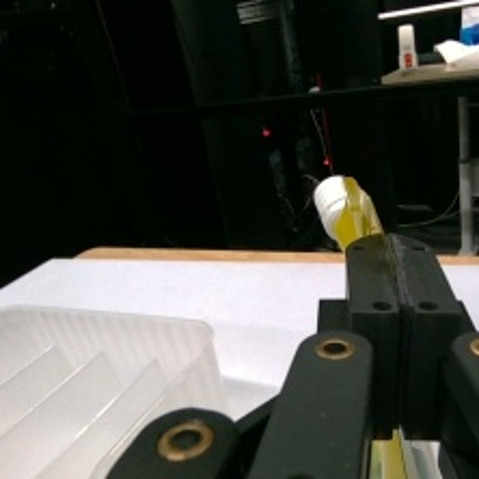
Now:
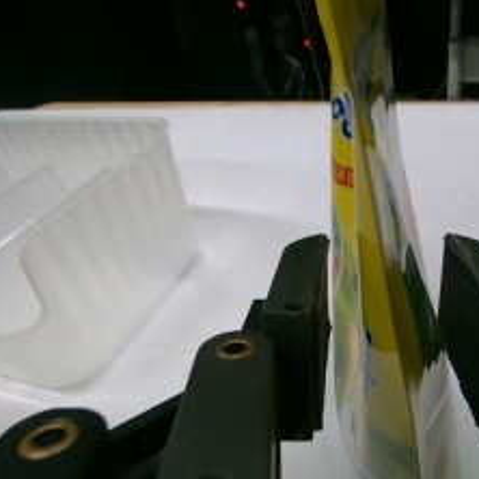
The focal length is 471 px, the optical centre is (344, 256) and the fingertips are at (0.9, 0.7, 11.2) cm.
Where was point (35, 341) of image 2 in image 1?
out of view
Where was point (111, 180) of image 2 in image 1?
[160, 378]
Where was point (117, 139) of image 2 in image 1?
[167, 337]
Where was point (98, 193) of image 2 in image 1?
[149, 390]
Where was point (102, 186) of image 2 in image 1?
[153, 383]
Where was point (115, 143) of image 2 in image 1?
[164, 340]
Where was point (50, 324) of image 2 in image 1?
out of view
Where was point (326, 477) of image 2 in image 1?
out of view
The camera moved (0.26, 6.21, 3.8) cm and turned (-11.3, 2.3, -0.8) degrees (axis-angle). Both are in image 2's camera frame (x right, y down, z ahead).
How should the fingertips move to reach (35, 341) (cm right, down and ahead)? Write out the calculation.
Same point in image 1: out of view, so can't triangulate
Depth by eye ~ 21.0 cm
Right of the camera ~ -13.9 cm
Down from the camera ~ 3.9 cm
From the fingertips = (right, down, depth) - fingertips = (-13.9, 3.9, 21.0) - (0.9, 0.7, 11.2) = (-14.8, 3.2, 9.8) cm
Between the fingers? no
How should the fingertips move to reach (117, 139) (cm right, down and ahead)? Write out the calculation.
Same point in image 1: (167, 337)
Lens distortion: small
Corrected for the turn = (167, 337) rotated by (11.3, -2.3, 0.8) degrees = (147, 241)
Shift in y = 241 - 139 = 102 px
Pixels from centre = 241 - 256 = -15 px
Depth = (focal length * move down - pixels from centre * move ahead) / shift = (471 * 6.21 - (-15) * 3.8) / 102 = (2924.91 - (-57)) / 102 = 2981.91 / 102 = 29.2 cm
Right of the camera = (x - centre x) * depth / focal length = (117 - 344) * 29.2 / 471 = -14.1 cm
Down from the camera = (y - centre y) * depth / focal length = (139 - 256) * 29.2 / 471 = -7.3 cm
From the fingertips = (right, down, depth) - fingertips = (-14.1, -7.3, 29.2) - (0.9, 0.7, 11.2) = (-15.0, -8.0, 18.0) cm
Between the fingers? no
